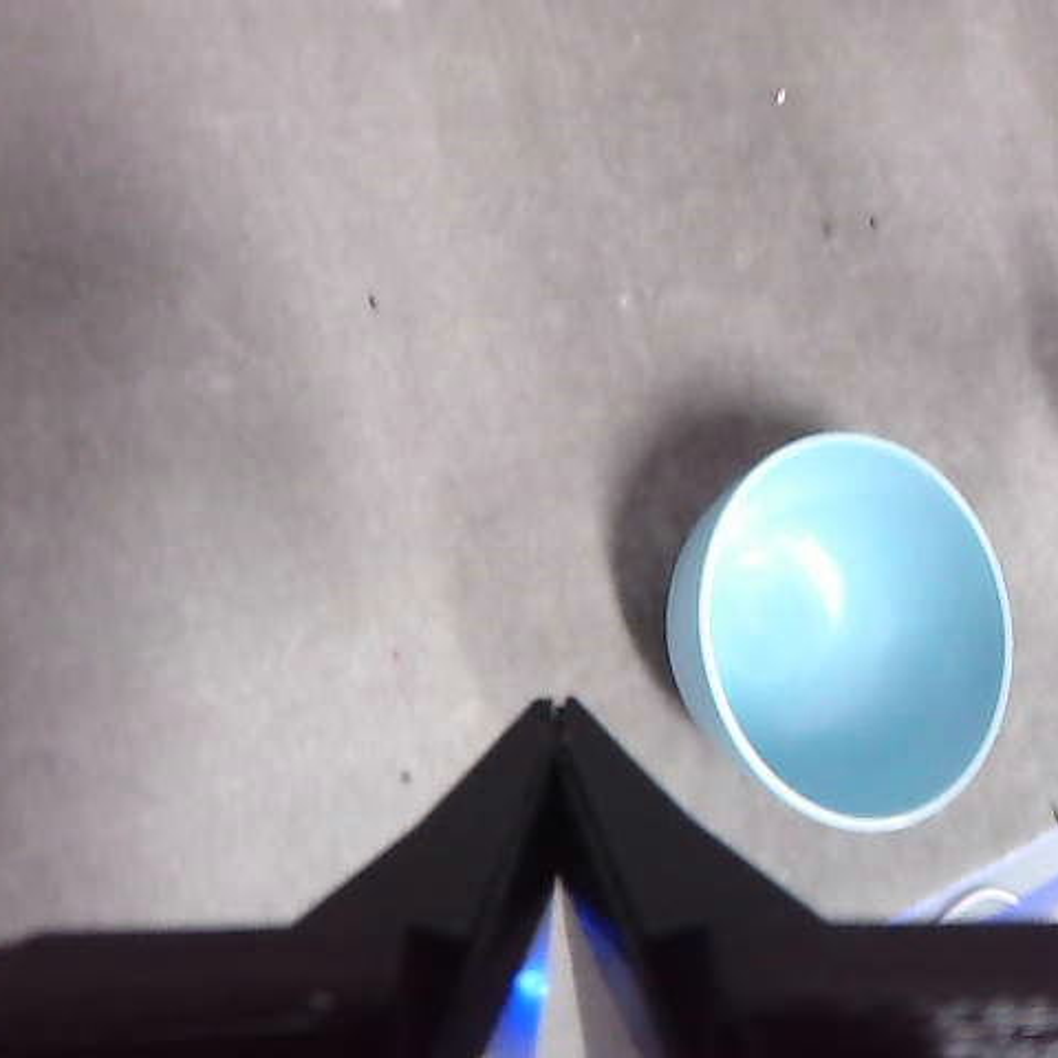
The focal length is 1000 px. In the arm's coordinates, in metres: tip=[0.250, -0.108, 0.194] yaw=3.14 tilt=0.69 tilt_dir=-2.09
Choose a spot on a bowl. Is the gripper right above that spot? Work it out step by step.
Bowl: at (838, 627)
Where the gripper would land: (315, 768)
Gap right in the picture ≈ 0.189 m
Gap up in the picture ≈ 0.050 m
Picture right, in the arm's axes = (cos(yaw), sin(yaw)) = (cos(3.14), sin(3.14)) = (-1.000, 0.002)
Picture up, in the arm's axes = (-sin(yaw), cos(yaw)) = (-0.002, -1.000)
Move = gap right × picture right + gap up × picture up = 0.189 × (-1.000, 0.002) + 0.050 × (-0.002, -1.000) = (-0.189, -0.050) m
New position = tip + move = (0.250, -0.108) + (-0.189, -0.050) = (0.061, -0.158) m
Length of the move = √((-0.189)² + (-0.050)²) = 0.196 m
Lined up (within 0.02 m)? 0.196 ≥ 0.02, so no
